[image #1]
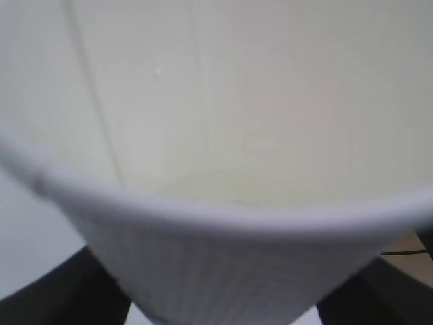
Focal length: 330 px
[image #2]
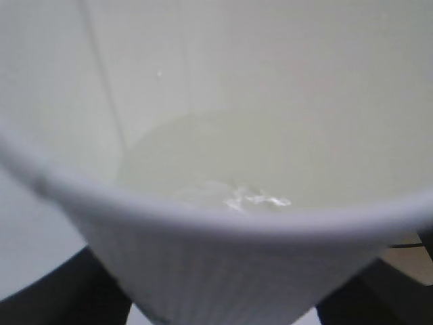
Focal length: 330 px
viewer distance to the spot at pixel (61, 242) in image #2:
321 mm
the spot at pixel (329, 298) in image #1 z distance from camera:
94 mm
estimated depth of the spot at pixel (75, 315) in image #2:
68 mm
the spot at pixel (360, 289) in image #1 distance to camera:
76 mm
